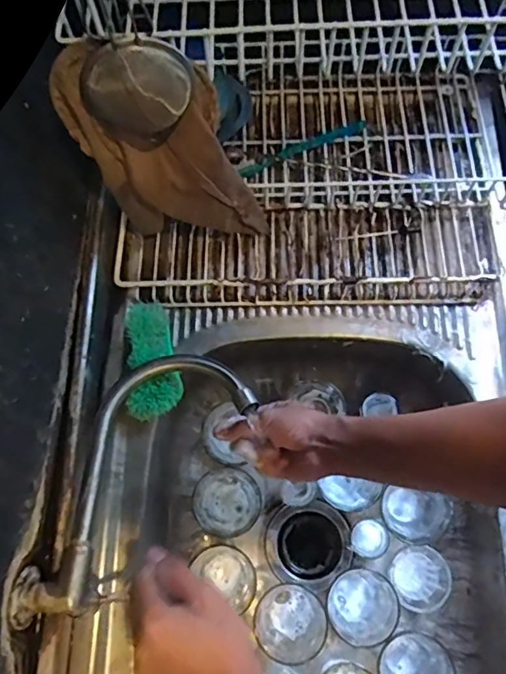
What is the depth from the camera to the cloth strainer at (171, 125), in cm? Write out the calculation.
Opposite edges: (62, 50), (267, 231)
Actual size across the line of sight ≈ 27.0 cm
Apparent size = √((267 − 62)² + (231 − 50)²) = 273 px
Focal length ≈ 520 px
Distance = focal length × actual size ÷ apparent size = 520 × 27.0 ÷ 273 = 51.4 cm
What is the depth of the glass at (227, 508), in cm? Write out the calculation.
Opposite edges: (227, 467), (227, 539)
Actual size across the line of sight ≈ 8.8 cm
Apparent size = 539 − 467 = 72 px
Distance = focal length × actual size ÷ apparent size = 520 × 8.8 ÷ 72 = 63.6 cm
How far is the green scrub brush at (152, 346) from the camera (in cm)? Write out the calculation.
Opposite edges: (149, 303), (152, 420)
Actual size across the line of sight ≈ 13.2 cm
Apparent size = √((152 − 149)² + (420 − 303)²) = 117 px
Distance = focal length × actual size ÷ apparent size = 520 × 13.2 ÷ 117 = 58.7 cm
